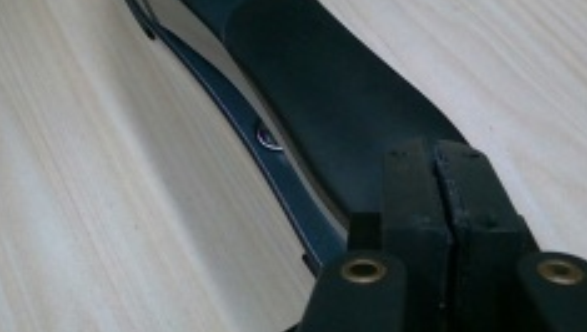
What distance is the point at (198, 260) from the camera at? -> The depth is 0.222 m.
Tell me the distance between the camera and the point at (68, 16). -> About 0.281 m from the camera.
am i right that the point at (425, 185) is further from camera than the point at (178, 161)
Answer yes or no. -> no
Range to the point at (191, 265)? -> The camera is 0.222 m from the point at (191, 265).
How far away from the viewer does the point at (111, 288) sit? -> Depth: 0.223 m.
